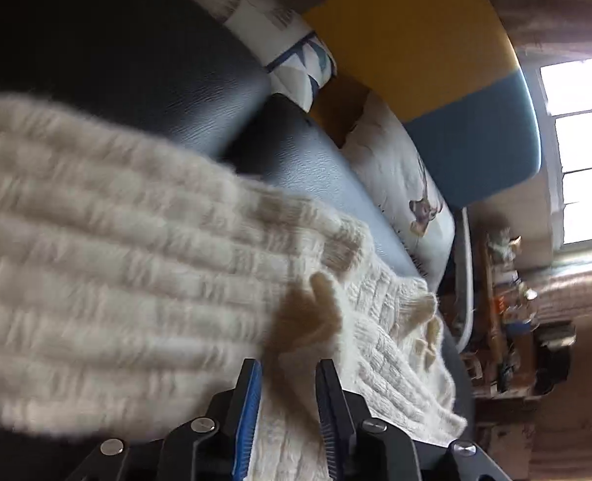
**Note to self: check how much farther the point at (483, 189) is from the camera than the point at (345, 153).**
roughly 0.237 metres

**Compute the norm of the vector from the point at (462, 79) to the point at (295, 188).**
roughly 0.681 metres

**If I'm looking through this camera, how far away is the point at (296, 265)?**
roughly 0.164 metres

